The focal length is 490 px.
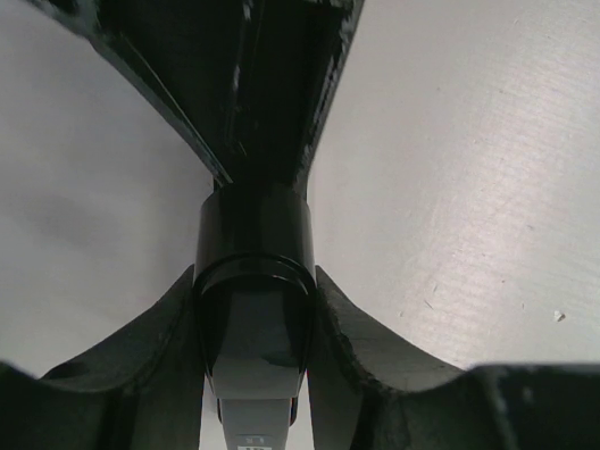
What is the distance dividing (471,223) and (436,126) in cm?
4.7

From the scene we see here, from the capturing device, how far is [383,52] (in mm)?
212

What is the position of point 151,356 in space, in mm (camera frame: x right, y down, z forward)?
(-24, 22, 79)

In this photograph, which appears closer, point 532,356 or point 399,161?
point 399,161

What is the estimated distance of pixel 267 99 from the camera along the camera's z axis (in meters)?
0.13

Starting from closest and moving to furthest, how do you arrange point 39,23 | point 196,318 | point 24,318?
point 196,318
point 39,23
point 24,318

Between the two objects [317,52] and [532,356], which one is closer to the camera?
[317,52]

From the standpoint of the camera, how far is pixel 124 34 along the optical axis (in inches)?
4.62

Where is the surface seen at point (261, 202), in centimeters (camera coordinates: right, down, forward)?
(-1.1, -0.6, 13.3)

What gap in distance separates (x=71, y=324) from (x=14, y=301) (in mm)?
28

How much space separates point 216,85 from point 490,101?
0.458 feet

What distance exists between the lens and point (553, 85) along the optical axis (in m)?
0.22

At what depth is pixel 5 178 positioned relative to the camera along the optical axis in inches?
8.27

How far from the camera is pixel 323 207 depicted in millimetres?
222

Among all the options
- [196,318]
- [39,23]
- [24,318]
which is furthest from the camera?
[24,318]

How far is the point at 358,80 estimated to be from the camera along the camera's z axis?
21.3cm

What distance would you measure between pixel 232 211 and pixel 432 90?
5.01 inches

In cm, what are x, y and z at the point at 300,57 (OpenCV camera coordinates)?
(0.0, -4.2, 12.3)

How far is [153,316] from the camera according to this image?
100 millimetres

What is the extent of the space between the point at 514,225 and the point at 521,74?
6.6cm

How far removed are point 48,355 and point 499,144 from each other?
23.0 cm

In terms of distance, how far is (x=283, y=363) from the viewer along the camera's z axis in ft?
0.41
